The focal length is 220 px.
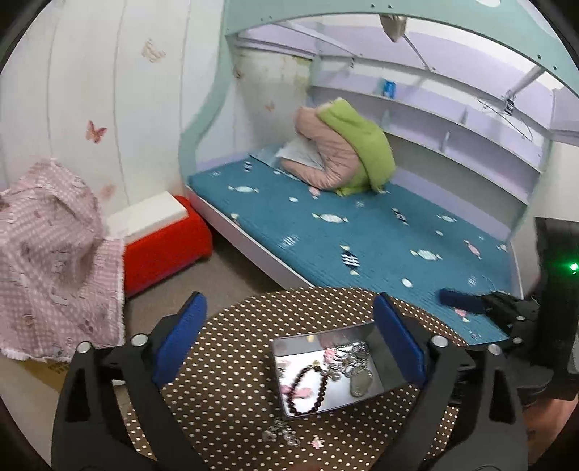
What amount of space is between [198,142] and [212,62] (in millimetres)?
529

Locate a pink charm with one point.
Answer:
(317, 443)

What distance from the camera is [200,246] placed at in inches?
47.59

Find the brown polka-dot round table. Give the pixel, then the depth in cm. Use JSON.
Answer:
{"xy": [232, 366], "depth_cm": 24.9}

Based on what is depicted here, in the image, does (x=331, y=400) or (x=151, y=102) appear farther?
(x=151, y=102)

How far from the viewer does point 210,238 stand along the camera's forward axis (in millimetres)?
1246

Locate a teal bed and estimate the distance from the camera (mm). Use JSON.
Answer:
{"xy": [344, 232], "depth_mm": 992}

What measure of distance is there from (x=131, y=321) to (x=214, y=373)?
1.02 m

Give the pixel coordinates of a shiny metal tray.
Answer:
(286, 402)

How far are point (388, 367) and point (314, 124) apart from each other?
1.28m

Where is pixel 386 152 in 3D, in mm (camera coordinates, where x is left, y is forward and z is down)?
(-597, 1218, -500)

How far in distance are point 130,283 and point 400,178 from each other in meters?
1.88

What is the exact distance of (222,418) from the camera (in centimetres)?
18.8

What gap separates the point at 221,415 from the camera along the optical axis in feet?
0.63

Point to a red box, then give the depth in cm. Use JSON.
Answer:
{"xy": [163, 243], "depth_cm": 100.2}

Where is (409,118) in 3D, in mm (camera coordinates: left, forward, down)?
(-826, 1221, -793)

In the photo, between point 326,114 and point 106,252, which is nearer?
point 106,252

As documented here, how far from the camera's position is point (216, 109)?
117.9cm

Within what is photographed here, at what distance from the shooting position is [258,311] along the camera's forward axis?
326mm

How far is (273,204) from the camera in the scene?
111.7 cm

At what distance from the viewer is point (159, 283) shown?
111.5 cm

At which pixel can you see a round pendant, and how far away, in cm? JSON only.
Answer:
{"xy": [360, 380], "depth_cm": 23.7}

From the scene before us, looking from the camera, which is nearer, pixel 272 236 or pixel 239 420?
pixel 239 420
